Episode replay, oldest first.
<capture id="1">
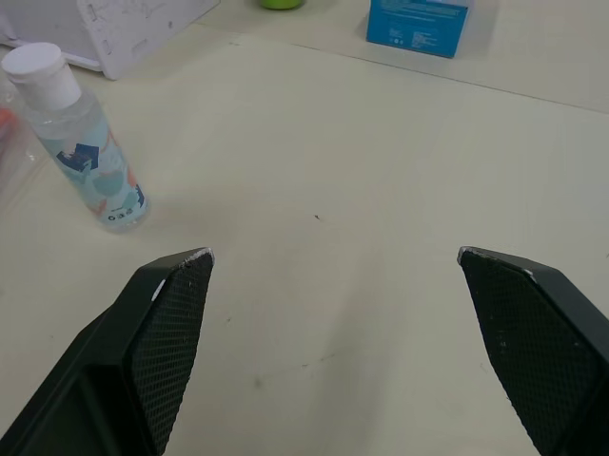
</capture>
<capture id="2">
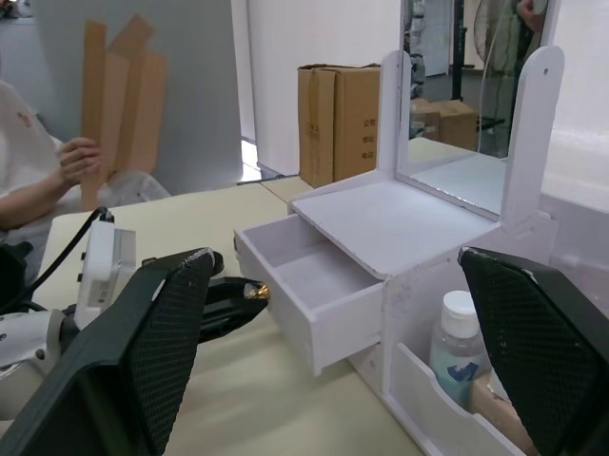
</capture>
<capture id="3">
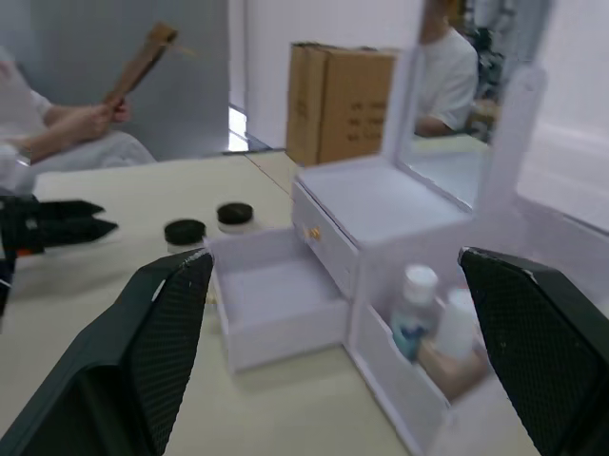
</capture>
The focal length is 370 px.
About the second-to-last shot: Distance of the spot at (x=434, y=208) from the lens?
Measured from the camera, the spot at (x=434, y=208) is 33.0 cm away.
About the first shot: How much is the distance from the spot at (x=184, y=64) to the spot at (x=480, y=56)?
The straight-line distance between the spot at (x=184, y=64) and the spot at (x=480, y=56) is 26.5 cm.
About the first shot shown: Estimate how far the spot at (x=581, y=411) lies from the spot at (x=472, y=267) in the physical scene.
distance from the spot at (x=472, y=267) to the spot at (x=581, y=411) is roughly 4.1 cm
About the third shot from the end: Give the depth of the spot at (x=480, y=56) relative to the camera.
The image puts the spot at (x=480, y=56) at a depth of 33.5 cm.
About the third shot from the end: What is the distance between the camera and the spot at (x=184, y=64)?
The distance between the lens and the spot at (x=184, y=64) is 33.3 cm.
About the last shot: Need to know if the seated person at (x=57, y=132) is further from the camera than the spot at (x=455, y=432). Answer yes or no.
Yes.
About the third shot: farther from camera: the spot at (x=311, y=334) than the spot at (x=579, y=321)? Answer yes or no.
Yes.
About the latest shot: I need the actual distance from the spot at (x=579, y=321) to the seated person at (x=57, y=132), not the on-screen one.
Taking depth into account, the spot at (x=579, y=321) and the seated person at (x=57, y=132) are 105.6 cm apart.
